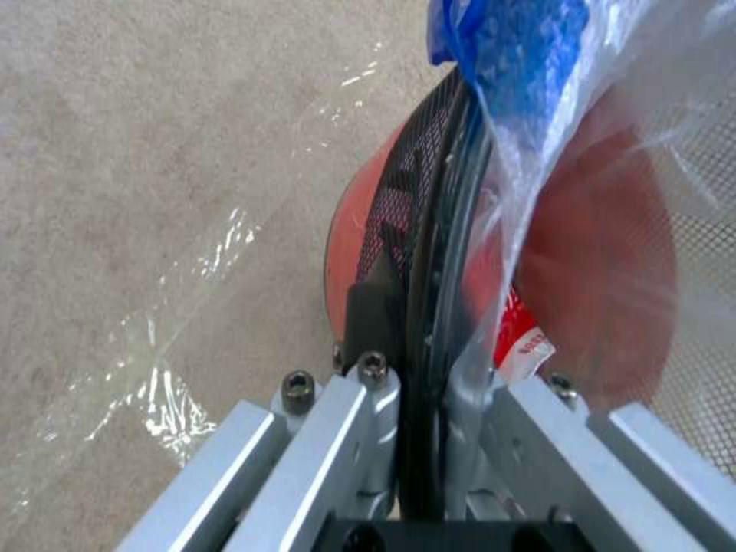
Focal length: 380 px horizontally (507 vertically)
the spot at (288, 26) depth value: 49cm
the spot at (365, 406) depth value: 8cm
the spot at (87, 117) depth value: 40cm
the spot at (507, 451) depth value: 8cm
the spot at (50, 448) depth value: 33cm
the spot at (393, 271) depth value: 12cm
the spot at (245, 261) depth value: 42cm
